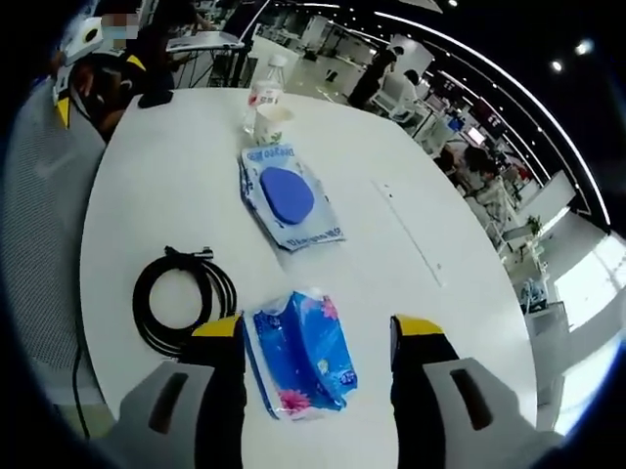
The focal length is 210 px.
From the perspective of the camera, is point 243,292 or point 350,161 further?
point 350,161

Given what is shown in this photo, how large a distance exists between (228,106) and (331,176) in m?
0.331

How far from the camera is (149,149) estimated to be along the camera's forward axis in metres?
0.261

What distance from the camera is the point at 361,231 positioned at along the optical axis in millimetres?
354

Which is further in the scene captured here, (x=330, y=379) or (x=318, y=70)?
(x=318, y=70)

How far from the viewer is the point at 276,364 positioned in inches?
6.96

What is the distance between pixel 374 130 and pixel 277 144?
1.702 ft

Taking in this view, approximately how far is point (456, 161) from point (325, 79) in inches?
155.36

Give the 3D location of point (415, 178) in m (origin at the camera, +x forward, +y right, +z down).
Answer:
(0.604, 0.319, -0.169)

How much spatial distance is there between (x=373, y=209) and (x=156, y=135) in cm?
47.3

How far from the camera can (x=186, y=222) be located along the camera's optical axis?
231 millimetres

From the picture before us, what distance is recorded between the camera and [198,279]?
0.652 ft

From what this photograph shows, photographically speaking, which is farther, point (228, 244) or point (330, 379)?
point (228, 244)

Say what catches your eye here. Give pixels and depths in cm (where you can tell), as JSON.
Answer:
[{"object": "blue disc", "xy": [284, 197], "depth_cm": 30.6}, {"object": "water bottle", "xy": [262, 90]}, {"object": "paper cup", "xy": [273, 124], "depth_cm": 31.6}, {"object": "white table", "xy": [391, 274], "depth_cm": 32.6}, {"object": "blue tissue pack", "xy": [300, 352], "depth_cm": 17.6}, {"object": "coiled black cable", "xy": [184, 298]}]

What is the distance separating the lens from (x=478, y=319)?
0.361 metres

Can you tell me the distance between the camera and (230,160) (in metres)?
0.325

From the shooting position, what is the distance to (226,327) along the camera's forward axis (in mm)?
87

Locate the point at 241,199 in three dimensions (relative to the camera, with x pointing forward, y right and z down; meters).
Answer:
(0.288, -0.112, -0.045)
